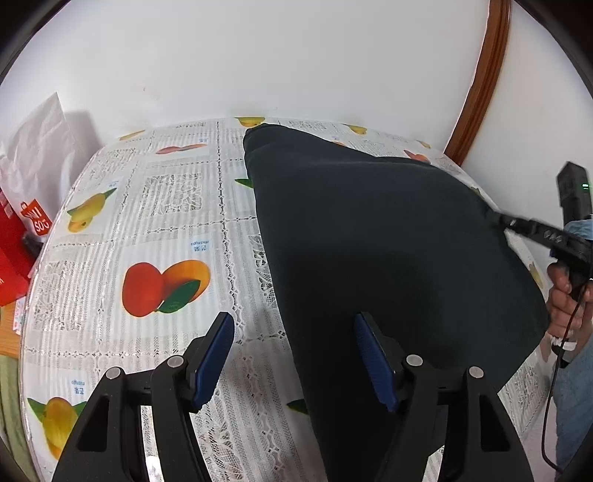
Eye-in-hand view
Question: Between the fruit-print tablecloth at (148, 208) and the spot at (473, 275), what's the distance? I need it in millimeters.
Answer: 316 millimeters

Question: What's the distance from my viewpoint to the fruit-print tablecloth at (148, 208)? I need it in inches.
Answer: 8.2 inches

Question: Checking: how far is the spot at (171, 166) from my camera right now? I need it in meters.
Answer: 0.257 meters

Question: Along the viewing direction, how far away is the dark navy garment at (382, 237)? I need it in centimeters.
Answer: 14.1 centimeters

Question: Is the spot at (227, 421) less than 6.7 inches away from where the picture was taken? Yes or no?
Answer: Yes

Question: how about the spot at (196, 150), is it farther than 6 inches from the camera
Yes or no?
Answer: Yes

